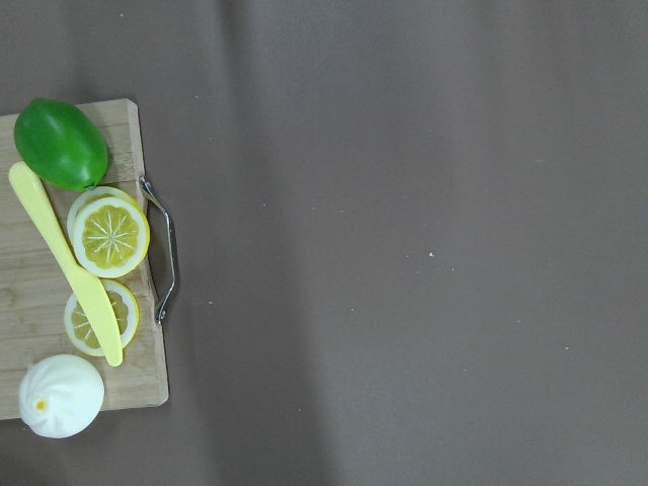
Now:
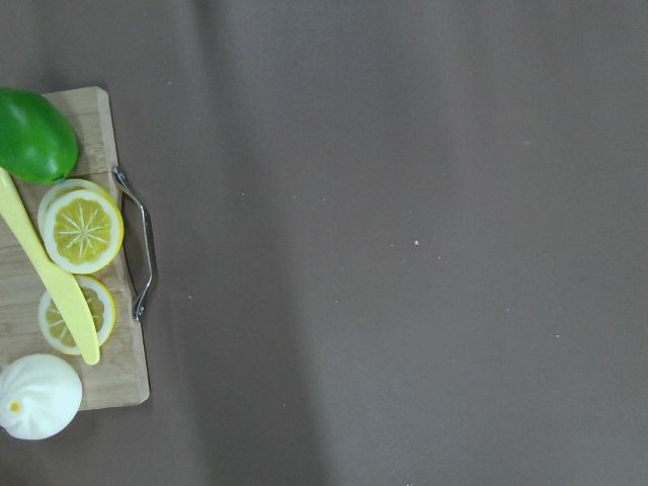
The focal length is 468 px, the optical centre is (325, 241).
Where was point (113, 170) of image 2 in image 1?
[141, 179]
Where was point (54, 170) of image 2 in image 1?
[86, 178]
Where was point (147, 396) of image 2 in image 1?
[166, 398]
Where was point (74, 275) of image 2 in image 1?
[100, 279]
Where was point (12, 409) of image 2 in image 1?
[38, 407]
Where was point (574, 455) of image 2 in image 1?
[582, 465]
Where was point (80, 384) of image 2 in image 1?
[102, 384]
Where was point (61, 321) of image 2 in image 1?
[86, 323]
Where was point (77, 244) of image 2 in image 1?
[105, 249]
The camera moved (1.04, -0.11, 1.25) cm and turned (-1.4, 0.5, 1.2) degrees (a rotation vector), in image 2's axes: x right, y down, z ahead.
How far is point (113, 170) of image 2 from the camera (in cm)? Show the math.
Same point in image 1: (141, 179)
Lens distortion: small
With the camera's turn undone = (141, 179) rotated by (1.4, -0.5, -1.2) degrees = (134, 171)
Parallax in x = 134 - 113 = 21 px
Pixels from centre = 134 - 325 = -191 px
Depth = (focal length · move right - pixels from centre · move ahead) / parallax = (468 · 1.04 - (-191) · 1.25) / 21 = (486.72 - (-238.75)) / 21 = 725.47 / 21 = 34.5 cm
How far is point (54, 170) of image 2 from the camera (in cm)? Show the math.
Same point in image 1: (86, 178)
Lens distortion: small
With the camera's turn undone = (86, 178) rotated by (1.4, -0.5, -1.2) degrees = (79, 171)
Parallax in x = 79 - 54 = 25 px
Pixels from centre = 79 - 325 = -246 px
Depth = (focal length · move right - pixels from centre · move ahead) / parallax = (468 · 1.04 - (-246) · 1.25) / 25 = (486.72 - (-307.5)) / 25 = 794.22 / 25 = 31.8 cm
